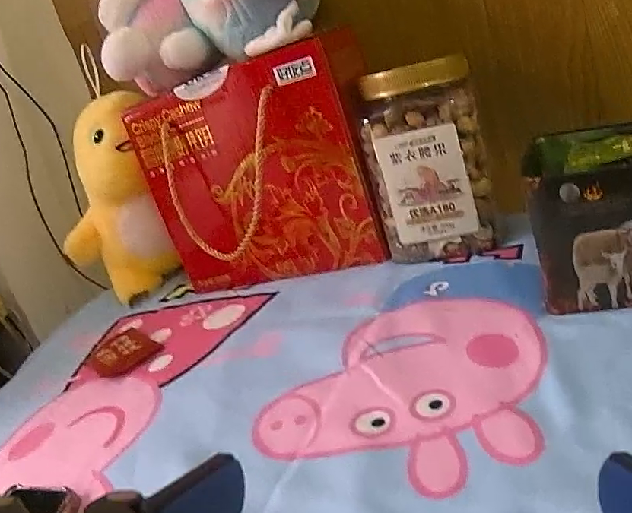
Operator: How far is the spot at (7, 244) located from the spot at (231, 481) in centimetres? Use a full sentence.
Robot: The actual distance between the spot at (7, 244) and the spot at (231, 481) is close to 71.2 cm.
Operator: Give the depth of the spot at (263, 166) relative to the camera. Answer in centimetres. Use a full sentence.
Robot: The z-distance from the camera to the spot at (263, 166) is 46.7 cm.
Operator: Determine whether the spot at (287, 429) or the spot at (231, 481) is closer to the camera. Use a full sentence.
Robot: Of the spot at (287, 429) and the spot at (231, 481), the shallower in depth is the spot at (231, 481).
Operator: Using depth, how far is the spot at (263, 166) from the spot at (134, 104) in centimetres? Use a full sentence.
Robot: The spot at (263, 166) and the spot at (134, 104) are 16.3 cm apart.
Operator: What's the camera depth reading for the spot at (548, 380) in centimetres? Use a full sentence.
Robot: By my estimate, the spot at (548, 380) is 25.1 cm from the camera.
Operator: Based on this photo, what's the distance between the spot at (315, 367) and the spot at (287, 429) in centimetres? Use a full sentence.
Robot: The distance of the spot at (315, 367) from the spot at (287, 429) is about 5.6 cm.
